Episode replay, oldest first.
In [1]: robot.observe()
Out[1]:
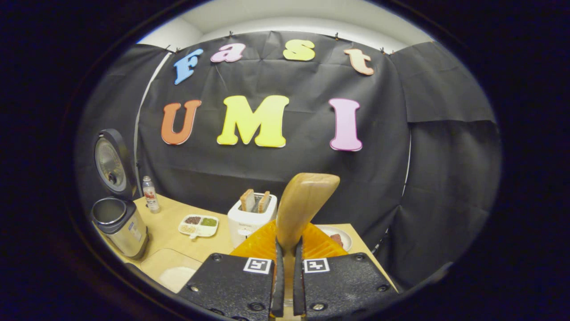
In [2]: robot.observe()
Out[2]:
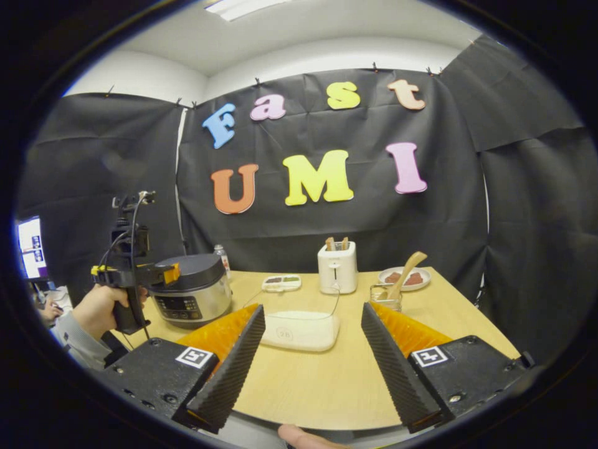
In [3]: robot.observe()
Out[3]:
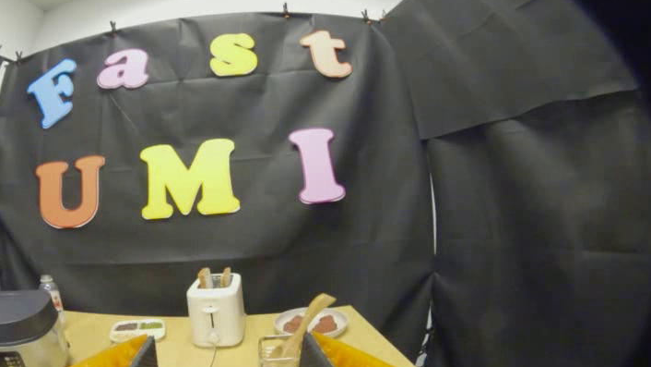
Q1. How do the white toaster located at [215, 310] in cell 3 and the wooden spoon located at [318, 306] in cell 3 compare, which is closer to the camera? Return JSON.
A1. {"estimate": "wooden spoon"}

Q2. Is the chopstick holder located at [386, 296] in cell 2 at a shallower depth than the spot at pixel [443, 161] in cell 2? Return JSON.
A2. {"estimate": true}

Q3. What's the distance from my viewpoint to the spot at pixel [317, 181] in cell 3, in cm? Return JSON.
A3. {"estimate_cm": 106.0}

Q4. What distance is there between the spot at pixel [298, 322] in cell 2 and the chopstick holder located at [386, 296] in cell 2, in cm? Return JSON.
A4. {"estimate_cm": 22.7}

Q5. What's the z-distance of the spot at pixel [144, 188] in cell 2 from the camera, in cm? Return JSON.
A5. {"estimate_cm": 104.2}

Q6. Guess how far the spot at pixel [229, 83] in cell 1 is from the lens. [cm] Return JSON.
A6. {"estimate_cm": 63.8}

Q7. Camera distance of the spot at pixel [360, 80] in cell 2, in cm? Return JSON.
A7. {"estimate_cm": 90.7}

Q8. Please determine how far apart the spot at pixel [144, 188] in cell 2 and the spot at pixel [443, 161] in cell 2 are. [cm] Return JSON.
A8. {"estimate_cm": 182.1}

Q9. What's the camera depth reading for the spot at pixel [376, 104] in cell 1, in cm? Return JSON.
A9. {"estimate_cm": 63.4}

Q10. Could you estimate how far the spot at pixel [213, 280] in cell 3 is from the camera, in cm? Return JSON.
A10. {"estimate_cm": 72.8}

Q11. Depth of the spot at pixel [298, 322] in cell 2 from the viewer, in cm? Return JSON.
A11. {"estimate_cm": 36.4}

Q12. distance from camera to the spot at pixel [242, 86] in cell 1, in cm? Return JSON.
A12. {"estimate_cm": 64.7}

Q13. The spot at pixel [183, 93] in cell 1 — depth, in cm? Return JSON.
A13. {"estimate_cm": 58.8}

